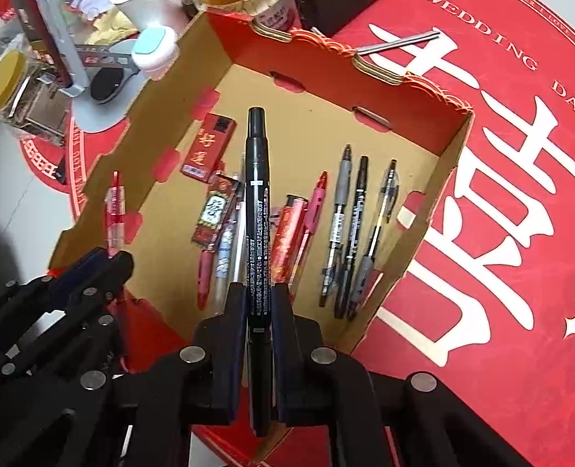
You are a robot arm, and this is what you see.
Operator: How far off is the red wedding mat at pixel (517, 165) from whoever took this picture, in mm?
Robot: 254mm
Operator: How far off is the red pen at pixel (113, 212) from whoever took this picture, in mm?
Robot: 180mm
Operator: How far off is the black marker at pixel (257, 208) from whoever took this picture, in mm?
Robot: 124mm
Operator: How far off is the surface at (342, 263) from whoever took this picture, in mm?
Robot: 270mm
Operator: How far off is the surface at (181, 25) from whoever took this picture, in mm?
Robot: 330mm
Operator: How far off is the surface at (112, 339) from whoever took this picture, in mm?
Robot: 121mm
